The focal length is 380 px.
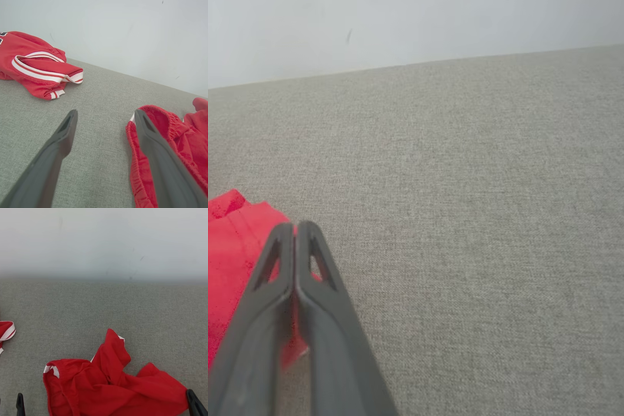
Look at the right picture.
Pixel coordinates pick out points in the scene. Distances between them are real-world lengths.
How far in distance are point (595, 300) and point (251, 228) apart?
0.145 metres

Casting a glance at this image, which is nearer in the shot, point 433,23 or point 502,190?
point 502,190

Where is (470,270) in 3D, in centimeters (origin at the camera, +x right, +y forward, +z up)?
(2.4, 18.6, -2.9)

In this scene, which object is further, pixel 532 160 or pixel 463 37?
pixel 463 37

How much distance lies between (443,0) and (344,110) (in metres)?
0.310

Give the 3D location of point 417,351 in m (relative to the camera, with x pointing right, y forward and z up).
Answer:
(0.001, 0.157, -0.059)

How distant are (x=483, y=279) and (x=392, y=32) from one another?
0.476 m

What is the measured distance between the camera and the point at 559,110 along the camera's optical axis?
29.5cm

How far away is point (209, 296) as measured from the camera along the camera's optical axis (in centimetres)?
12.3

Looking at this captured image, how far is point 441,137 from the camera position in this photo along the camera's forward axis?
10.66 inches

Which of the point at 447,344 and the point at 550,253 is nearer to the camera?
the point at 447,344

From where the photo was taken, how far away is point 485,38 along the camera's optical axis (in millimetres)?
569

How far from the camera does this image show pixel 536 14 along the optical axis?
55.5 centimetres

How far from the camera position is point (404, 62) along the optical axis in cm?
58.2

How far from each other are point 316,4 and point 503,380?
0.548m

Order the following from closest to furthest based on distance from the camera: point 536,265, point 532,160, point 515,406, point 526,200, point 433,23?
1. point 515,406
2. point 536,265
3. point 526,200
4. point 532,160
5. point 433,23

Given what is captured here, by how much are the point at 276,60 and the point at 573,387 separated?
584mm

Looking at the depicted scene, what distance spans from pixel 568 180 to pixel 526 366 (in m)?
0.115

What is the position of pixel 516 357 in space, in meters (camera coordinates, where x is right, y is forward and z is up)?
(0.038, 0.157, -0.058)

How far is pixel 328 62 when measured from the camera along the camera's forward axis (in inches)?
22.70

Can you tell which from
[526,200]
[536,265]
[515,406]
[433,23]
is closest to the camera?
[515,406]

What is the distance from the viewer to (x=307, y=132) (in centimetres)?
28.7

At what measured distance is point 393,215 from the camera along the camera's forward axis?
21.2cm
